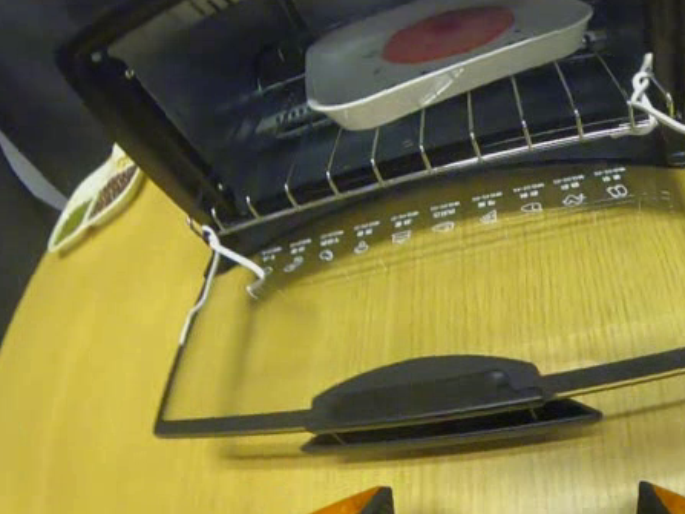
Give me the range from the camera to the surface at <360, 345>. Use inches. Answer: 8.6 in.
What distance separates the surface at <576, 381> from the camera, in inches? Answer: 5.2 in.
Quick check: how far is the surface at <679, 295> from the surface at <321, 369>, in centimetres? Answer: 15.8 cm.
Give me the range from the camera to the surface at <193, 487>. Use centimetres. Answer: 21.8 cm.
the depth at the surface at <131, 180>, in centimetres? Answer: 47.6 cm.
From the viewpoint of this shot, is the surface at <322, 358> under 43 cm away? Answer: Yes.
